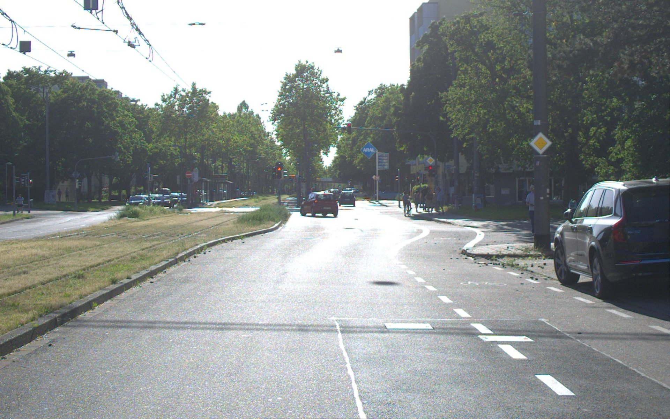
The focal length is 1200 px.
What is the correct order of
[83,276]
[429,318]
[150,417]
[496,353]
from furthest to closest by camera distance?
[83,276] > [429,318] > [496,353] > [150,417]

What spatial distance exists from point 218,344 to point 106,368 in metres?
1.87

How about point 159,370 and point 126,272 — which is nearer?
point 159,370

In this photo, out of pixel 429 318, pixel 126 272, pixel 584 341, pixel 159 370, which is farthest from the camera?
pixel 126 272

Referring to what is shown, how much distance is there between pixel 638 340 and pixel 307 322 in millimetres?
3793

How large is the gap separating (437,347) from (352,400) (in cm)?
318

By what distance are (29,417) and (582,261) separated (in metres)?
13.3

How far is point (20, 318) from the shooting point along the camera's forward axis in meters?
12.8

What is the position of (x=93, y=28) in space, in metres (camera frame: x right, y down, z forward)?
(-5.96, -4.36, 29.75)

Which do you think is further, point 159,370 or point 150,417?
point 159,370

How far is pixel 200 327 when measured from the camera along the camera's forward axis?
43.6 ft

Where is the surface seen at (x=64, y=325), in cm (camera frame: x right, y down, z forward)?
(-293, 131, 1306)

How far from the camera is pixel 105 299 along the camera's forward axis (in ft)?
51.6

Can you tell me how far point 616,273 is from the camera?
1705 centimetres

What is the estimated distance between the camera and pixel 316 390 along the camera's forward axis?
9.04m

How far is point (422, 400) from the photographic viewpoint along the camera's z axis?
8.61 metres

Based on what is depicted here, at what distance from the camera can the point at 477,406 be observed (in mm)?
8424

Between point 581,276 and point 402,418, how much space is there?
13.0m

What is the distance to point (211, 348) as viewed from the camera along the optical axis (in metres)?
11.7

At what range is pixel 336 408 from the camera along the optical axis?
840cm

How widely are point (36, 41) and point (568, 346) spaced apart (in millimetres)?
24660

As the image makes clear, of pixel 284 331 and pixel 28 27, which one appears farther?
pixel 28 27

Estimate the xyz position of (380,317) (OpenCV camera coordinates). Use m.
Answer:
(0.58, 1.37, 14.64)
